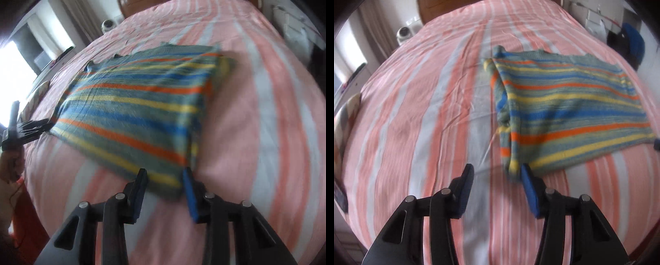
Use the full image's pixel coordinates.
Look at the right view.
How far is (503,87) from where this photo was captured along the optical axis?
16.8 cm

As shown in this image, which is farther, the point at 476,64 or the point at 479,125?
the point at 476,64

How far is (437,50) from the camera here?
307 millimetres

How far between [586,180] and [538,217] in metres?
0.085

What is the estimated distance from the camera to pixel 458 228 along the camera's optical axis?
99 mm

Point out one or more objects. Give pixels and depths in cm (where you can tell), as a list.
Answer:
- wooden headboard [440, 8]
- knitted sweater [568, 106]: 14.9 cm
- patterned pillow [346, 114]
- pink-and-white striped bed [425, 121]: 16.6 cm
- white bag [596, 26]

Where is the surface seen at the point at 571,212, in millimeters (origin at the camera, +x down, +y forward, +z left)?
(52, 62, -50)

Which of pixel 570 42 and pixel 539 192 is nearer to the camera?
pixel 539 192

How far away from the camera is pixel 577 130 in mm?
131

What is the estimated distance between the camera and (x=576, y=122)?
5.31 inches

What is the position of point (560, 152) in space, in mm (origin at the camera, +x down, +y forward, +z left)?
(20, 123, -70)

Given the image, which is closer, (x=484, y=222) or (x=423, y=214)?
(x=423, y=214)

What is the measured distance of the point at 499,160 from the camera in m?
0.130

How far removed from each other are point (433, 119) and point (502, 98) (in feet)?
0.339

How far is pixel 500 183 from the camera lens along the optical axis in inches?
4.68

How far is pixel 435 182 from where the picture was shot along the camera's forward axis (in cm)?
12.4

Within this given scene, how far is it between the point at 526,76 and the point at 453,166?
177mm

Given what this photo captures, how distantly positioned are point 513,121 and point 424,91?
7.16 inches
